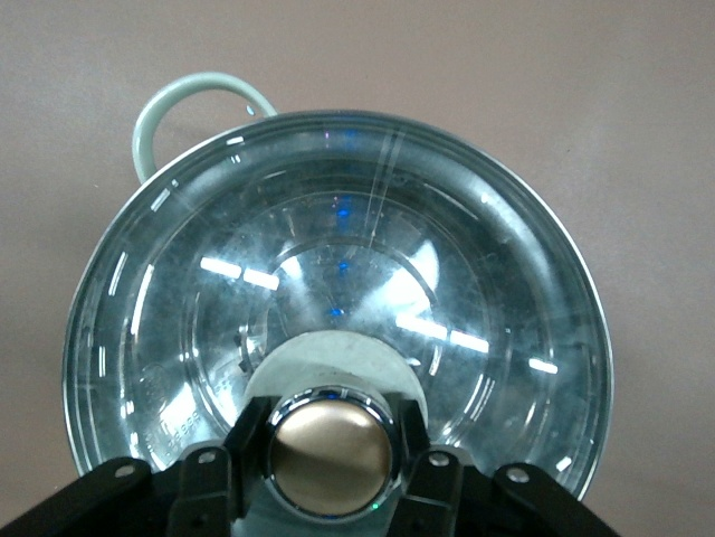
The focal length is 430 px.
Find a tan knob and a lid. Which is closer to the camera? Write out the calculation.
Tan knob: at (331, 465), depth ≈ 13.1 cm
Lid: at (335, 256), depth ≈ 20.1 cm
Compare the depths: 13.1 < 20.1
Closer: tan knob
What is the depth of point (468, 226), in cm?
18.8
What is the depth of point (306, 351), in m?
0.153
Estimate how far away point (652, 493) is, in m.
0.342
